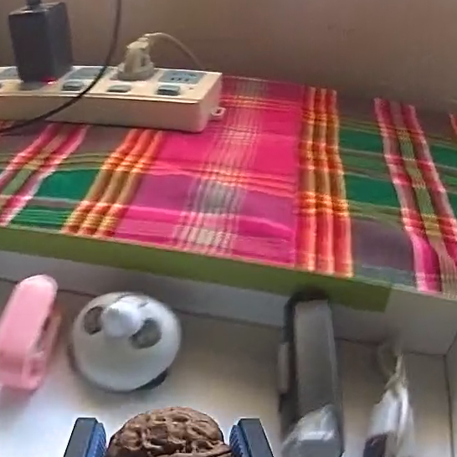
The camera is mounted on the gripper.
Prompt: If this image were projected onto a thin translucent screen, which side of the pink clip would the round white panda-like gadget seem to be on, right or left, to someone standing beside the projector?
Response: right

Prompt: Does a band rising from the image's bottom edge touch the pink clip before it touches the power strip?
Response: yes

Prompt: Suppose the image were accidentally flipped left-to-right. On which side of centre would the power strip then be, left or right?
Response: right

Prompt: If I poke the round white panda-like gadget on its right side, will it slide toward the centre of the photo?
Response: no

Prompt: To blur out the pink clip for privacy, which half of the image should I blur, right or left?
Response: left

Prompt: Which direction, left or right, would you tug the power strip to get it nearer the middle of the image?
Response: right

